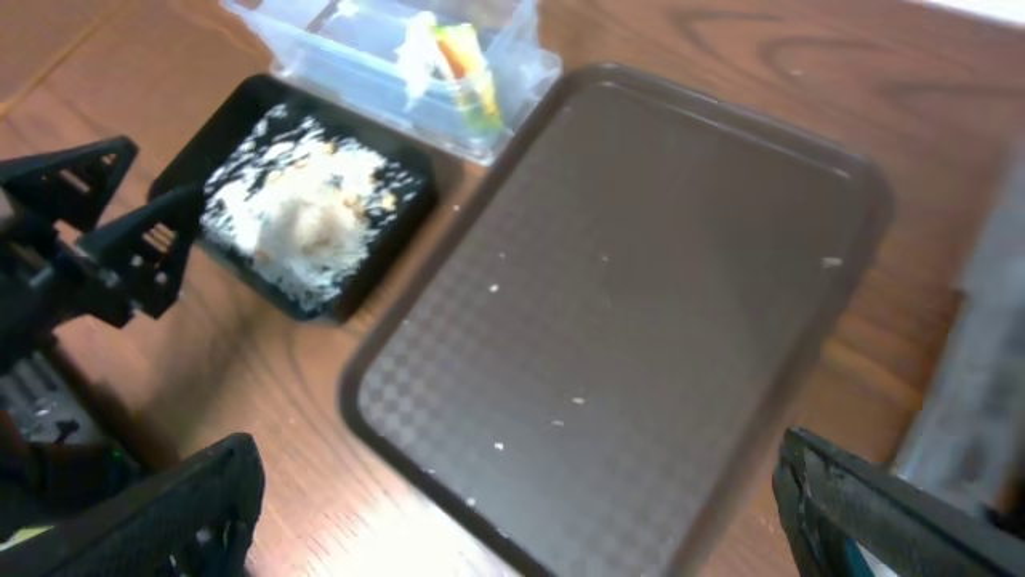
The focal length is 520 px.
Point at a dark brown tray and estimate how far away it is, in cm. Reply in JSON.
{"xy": [570, 382], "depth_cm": 40.2}
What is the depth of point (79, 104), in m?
0.654
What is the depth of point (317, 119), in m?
0.556
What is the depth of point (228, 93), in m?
0.606
